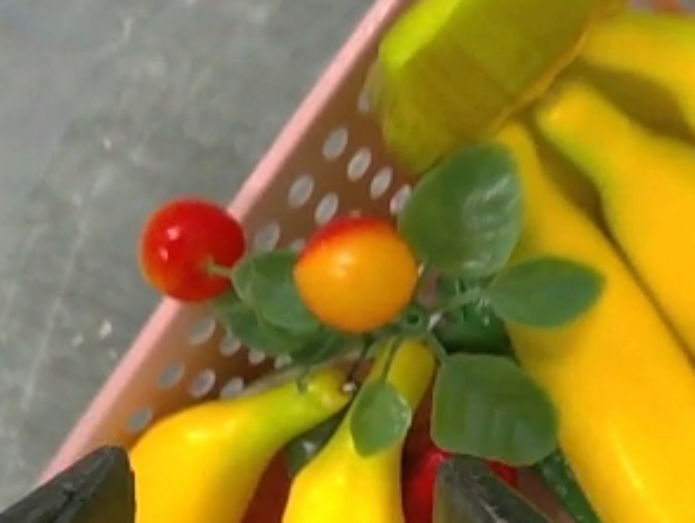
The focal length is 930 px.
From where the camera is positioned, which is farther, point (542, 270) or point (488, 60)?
point (542, 270)

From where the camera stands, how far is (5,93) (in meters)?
0.383

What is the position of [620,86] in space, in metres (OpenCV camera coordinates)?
(0.057, -0.036, 0.202)

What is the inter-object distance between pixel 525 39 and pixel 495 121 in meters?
0.021

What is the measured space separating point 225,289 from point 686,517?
0.373 feet

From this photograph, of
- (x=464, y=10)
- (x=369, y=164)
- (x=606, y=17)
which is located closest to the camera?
(x=464, y=10)

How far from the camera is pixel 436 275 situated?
0.209 m

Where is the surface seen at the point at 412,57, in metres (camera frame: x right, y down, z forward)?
(0.012, -0.036, 0.172)

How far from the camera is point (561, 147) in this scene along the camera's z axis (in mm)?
202

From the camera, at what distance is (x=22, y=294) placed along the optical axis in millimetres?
358

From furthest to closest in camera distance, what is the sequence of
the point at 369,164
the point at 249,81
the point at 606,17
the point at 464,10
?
the point at 249,81, the point at 369,164, the point at 606,17, the point at 464,10

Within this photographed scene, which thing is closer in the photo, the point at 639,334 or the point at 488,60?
the point at 488,60

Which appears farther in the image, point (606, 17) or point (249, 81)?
point (249, 81)

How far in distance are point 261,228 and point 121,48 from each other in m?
0.163

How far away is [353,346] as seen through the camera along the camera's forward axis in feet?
0.737

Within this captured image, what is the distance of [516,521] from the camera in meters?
0.106

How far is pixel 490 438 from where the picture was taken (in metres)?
0.211

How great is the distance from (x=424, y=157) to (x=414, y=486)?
77 millimetres

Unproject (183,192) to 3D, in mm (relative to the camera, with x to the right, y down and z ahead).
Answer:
(-60, -24, 340)

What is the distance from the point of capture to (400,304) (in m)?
0.188

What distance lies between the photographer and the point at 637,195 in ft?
0.684

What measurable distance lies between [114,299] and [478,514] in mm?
254

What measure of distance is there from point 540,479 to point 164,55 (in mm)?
213
